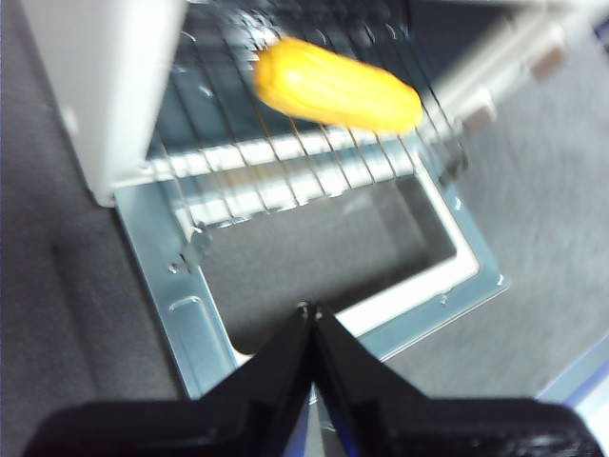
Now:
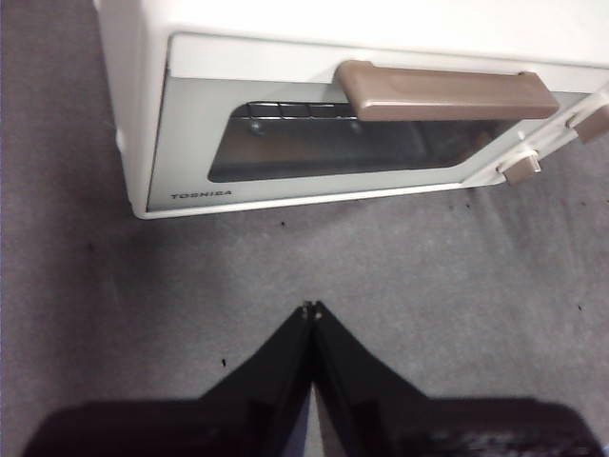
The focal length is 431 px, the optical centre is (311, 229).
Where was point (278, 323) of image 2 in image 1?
[273, 299]
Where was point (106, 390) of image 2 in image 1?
[105, 401]
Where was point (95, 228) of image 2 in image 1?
[55, 226]
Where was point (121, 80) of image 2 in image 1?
[70, 49]
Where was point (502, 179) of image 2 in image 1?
[463, 124]
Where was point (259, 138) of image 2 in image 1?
[221, 106]
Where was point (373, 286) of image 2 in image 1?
[358, 247]
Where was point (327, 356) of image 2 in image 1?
on the gripper
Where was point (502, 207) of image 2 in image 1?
[462, 152]
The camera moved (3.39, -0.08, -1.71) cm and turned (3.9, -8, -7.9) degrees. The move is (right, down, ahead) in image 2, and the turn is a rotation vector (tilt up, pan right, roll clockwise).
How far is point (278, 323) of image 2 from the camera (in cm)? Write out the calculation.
In image 1: (273, 299)
Lens distortion: small
With the camera's turn undone = (273, 299) rotated by (-3.9, 8, 7.9) degrees = (322, 327)
Parallax in x = 322 - 278 = 44 px
Pixels from centre = 322 - 311 = 11 px
Depth = (focal length * move right - pixels from centre * move ahead) / parallax = (431 * 3.39 - 11 * (-1.71)) / 44 = (1461.09 - (-18.81)) / 44 = 1479.9 / 44 = 33.6 cm
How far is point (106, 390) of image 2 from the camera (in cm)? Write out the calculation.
In image 1: (105, 401)
Lens distortion: small
With the camera's turn undone = (105, 401) rotated by (-3.9, 8, 7.9) degrees = (148, 399)
Parallax in x = 148 - 106 = 42 px
Pixels from centre = 148 - 311 = -163 px
Depth = (focal length * move right - pixels from centre * move ahead) / parallax = (431 * 3.39 - (-163) * (-1.71)) / 42 = (1461.09 - 278.73) / 42 = 1182.36 / 42 = 28.2 cm
